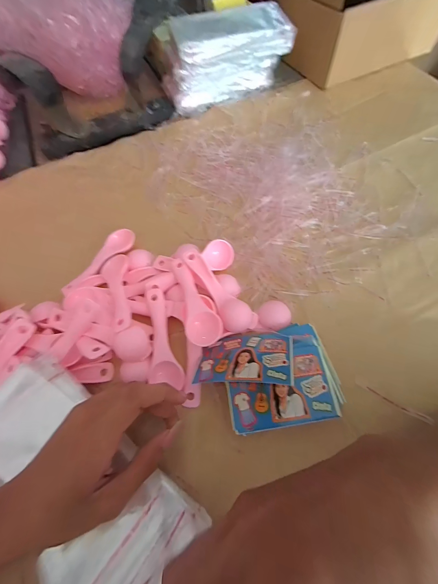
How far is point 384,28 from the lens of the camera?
0.427 m

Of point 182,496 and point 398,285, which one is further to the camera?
point 398,285

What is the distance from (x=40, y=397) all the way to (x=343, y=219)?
391mm

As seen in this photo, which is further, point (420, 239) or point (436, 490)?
point (420, 239)

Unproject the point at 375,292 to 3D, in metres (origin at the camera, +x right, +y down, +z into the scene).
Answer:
(0.175, 0.000, 0.283)

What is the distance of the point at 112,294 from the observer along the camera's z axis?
0.285 meters

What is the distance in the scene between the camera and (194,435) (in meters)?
0.241

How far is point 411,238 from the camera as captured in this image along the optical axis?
1.010 ft

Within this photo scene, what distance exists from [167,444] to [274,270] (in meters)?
0.209

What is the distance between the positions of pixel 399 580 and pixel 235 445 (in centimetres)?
15.5

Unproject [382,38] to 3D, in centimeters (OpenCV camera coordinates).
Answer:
(28.4, -44.0, 43.8)

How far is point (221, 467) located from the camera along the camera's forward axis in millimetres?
227

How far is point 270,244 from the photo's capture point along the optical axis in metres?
0.311

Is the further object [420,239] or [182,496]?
[420,239]

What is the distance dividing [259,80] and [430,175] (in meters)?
0.351

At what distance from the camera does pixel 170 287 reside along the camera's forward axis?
0.296 metres

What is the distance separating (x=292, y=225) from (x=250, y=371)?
0.630 feet

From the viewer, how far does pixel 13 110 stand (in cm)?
50.9

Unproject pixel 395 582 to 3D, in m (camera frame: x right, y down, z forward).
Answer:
(0.064, 0.105, 0.091)

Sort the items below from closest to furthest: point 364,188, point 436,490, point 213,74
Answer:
1. point 436,490
2. point 364,188
3. point 213,74

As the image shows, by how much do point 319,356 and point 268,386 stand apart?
0.184 ft

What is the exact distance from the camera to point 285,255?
0.308 metres

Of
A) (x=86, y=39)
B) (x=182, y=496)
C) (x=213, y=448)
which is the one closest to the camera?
(x=182, y=496)
